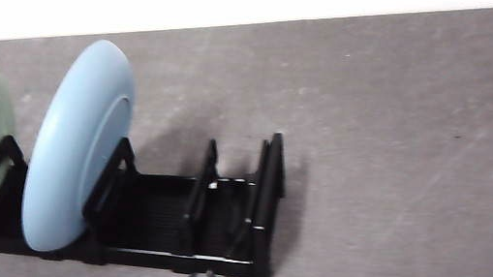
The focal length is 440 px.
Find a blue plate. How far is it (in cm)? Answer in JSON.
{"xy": [85, 124], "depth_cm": 33.0}
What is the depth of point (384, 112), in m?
0.529
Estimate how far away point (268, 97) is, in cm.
59.3
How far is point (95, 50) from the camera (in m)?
0.345
